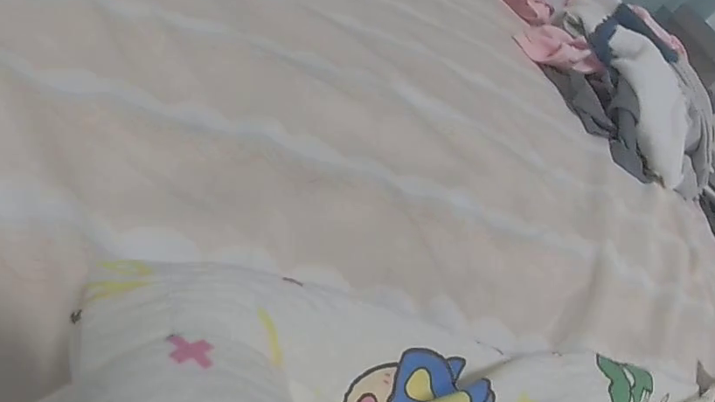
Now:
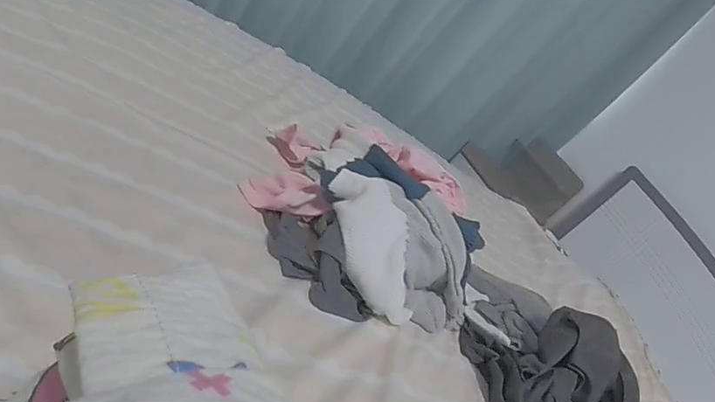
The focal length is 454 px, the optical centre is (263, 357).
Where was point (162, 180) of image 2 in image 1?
[461, 27]
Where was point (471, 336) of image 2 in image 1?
[708, 205]
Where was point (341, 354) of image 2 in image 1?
[654, 212]
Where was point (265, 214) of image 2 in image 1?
[545, 69]
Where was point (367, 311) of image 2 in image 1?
[649, 173]
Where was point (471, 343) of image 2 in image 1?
[710, 212]
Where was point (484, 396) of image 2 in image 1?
out of view
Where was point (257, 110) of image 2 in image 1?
out of view
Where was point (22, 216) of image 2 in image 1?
[384, 48]
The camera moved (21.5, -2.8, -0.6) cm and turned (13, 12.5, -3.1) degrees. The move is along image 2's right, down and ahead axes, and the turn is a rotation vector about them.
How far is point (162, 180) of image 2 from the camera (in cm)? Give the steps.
Same point in image 1: (461, 27)
Lens distortion: too large to triangulate
Depth by eye ≈ 43.9 cm
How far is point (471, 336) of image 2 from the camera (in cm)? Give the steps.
Same point in image 1: (708, 205)
Lens distortion: too large to triangulate
Depth by eye ≈ 61.7 cm
